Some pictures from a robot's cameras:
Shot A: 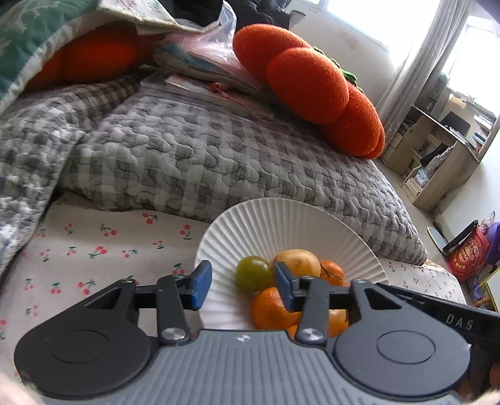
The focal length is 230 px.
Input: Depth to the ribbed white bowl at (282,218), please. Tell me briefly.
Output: Around 0.248 m.
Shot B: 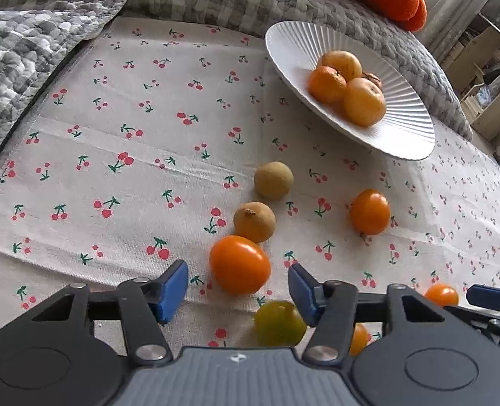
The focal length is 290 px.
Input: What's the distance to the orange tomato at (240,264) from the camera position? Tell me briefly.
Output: The camera is 0.149 m from the orange tomato at (240,264).
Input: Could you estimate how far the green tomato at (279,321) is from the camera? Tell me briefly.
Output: Looks like 0.142 m.
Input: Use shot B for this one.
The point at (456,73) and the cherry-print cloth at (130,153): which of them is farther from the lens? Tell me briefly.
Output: The point at (456,73) is more distant.
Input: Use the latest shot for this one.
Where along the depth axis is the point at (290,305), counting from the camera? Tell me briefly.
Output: I'd estimate 0.149 m.
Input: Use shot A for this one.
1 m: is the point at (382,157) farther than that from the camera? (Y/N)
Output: Y.
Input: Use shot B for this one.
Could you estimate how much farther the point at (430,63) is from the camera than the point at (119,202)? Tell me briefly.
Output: Looks like 0.206 m.
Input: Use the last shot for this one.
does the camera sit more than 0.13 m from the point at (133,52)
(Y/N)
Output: Y.
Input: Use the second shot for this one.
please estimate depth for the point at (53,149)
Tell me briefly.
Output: Roughly 0.170 m from the viewpoint.
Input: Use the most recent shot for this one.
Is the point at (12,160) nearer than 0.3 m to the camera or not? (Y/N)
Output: Y.
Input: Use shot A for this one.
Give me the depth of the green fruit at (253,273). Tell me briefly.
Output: Looks like 0.180 m.
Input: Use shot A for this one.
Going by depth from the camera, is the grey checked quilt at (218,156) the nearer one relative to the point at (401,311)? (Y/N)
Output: N.
